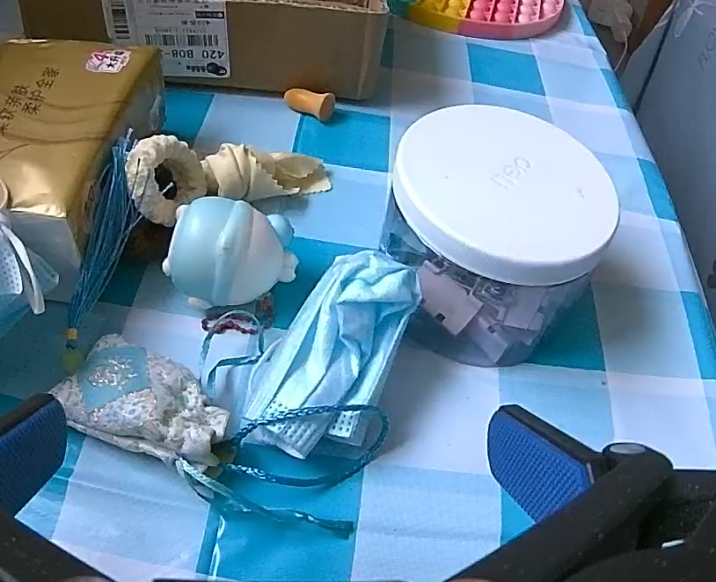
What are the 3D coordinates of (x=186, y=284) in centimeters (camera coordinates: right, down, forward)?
(-7.2, -0.3, 27.0)

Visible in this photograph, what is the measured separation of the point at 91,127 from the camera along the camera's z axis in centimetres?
26.6

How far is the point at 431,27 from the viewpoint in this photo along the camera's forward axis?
0.478 metres

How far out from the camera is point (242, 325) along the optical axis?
28.4 cm

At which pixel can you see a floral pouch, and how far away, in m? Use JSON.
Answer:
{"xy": [140, 398], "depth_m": 0.228}

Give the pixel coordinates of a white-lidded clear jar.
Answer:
[505,231]

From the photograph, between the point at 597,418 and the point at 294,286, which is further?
the point at 294,286

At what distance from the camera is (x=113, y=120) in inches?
10.80

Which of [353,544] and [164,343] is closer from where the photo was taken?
[353,544]

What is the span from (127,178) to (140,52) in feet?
0.287

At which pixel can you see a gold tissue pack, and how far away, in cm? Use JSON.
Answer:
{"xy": [30, 134], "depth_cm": 25.8}

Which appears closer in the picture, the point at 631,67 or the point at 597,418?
the point at 597,418

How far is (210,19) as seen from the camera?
1.140 ft

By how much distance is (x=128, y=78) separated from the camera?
0.960ft

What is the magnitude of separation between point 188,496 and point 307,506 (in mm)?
45

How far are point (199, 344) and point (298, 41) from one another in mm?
191

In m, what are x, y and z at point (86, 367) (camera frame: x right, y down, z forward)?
(-0.106, 0.031, 0.242)

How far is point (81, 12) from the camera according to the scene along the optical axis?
1.112 ft

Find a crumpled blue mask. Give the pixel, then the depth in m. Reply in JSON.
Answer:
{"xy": [329, 345], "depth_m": 0.244}

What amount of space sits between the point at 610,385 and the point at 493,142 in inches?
4.90

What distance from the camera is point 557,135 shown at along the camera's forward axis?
286mm

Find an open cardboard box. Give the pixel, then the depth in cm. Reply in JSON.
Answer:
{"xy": [206, 3], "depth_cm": 33.8}

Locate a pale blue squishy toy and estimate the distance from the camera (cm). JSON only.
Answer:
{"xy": [228, 249], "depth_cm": 25.9}
